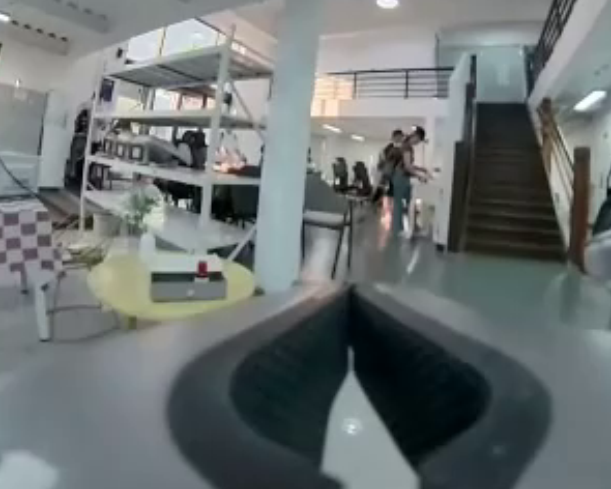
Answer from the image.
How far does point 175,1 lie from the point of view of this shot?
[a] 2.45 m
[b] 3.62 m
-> [a] 2.45 m
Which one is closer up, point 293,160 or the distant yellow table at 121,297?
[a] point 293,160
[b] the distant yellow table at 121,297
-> [b] the distant yellow table at 121,297
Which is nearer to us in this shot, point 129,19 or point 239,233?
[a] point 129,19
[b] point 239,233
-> [b] point 239,233
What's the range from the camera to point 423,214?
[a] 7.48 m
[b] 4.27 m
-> [b] 4.27 m
